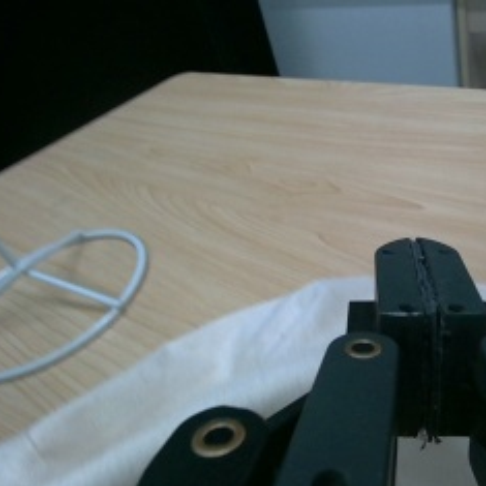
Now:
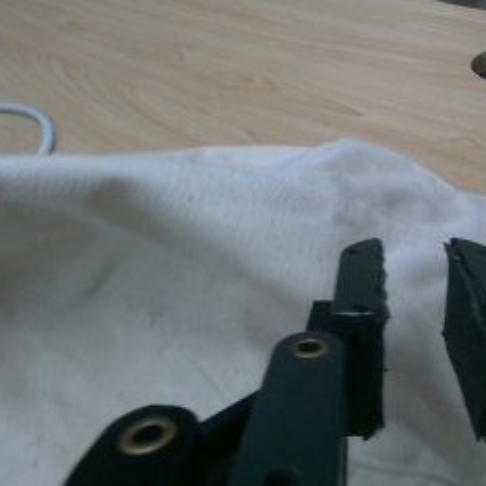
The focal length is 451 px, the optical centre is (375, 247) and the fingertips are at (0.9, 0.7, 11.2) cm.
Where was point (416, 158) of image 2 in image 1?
[482, 246]
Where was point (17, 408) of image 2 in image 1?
out of view
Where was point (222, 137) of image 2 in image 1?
[295, 242]
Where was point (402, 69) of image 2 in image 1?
[453, 158]
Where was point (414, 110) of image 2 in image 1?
[472, 198]
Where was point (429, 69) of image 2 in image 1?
[479, 155]
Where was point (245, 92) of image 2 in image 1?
[310, 196]
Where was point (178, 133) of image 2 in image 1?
[254, 242]
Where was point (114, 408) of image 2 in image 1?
out of view
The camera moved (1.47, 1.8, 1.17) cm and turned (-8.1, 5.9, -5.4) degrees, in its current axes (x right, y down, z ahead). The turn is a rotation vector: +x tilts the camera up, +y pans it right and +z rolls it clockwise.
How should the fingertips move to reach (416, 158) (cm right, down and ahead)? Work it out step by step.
In image 1: (482, 246)
Lens distortion: small
Corrected for the turn = (482, 246) rotated by (8.1, -5.9, 5.4) degrees = (437, 190)
Disparity in y = 190 - 158 = 32 px
Pixels from centre = 190 - 247 = -57 px
Depth = (focal length * move down - pixels from centre * move ahead) / disparity = (451 * 1.8 - (-57) * 1.17) / 32 = (811.8 - (-66.69)) / 32 = 878.49 / 32 = 27.5 cm
Right of the camera = (x - centre x) * depth / focal length = (416 - 375) * 27.5 / 451 = 2.5 cm
Down from the camera = (y - centre y) * depth / focal length = (158 - 247) * 27.5 / 451 = -5.4 cm
Offset = (right, down, depth) - fingertips = (2.5, -5.4, 27.5) - (0.9, 0.7, 11.2) = (1.6, -6.1, 16.3) cm
Would the fingertips close on that exact spot? no
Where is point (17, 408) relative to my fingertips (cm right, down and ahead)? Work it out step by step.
In image 1: out of view, so can't triangulate
Depth: about 16.3 cm
Right of the camera: about -13.1 cm
Down from the camera: about 5.9 cm
Offset = (right, down, depth) - fingertips = (-13.1, 5.9, 16.3) - (0.9, 0.7, 11.2) = (-14.0, 5.2, 5.1) cm
Would the fingertips close on that exact spot? no
